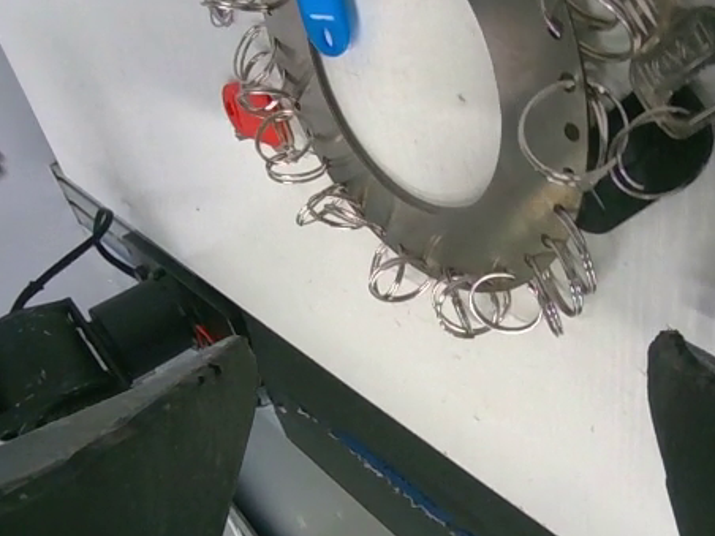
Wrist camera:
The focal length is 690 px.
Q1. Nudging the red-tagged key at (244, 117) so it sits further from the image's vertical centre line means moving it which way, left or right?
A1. Left

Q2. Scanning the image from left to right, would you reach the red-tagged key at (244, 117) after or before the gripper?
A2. Before

